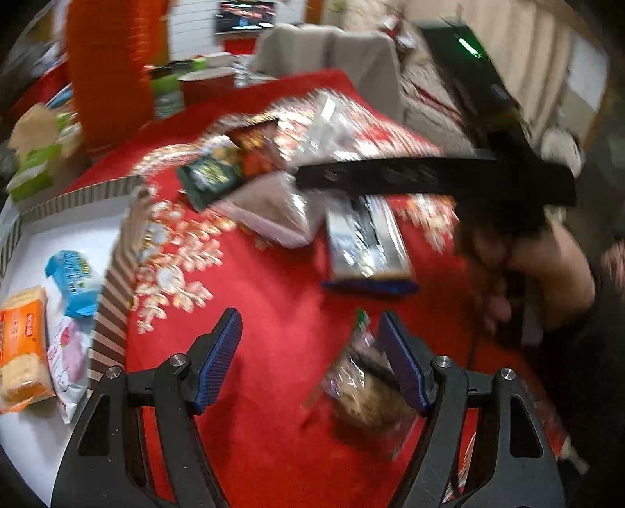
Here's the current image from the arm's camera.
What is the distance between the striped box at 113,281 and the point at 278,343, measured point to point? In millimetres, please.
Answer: My estimate is 112 mm.
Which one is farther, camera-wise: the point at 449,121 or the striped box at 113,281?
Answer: The point at 449,121, it's more distant.
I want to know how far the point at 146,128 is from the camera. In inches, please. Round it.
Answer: Close to 9 in.
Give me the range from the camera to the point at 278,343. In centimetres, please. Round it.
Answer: The depth is 14 cm.
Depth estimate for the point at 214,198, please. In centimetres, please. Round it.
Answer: Looks like 20 cm.
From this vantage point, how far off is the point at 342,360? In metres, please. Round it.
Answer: The depth is 0.14 m.
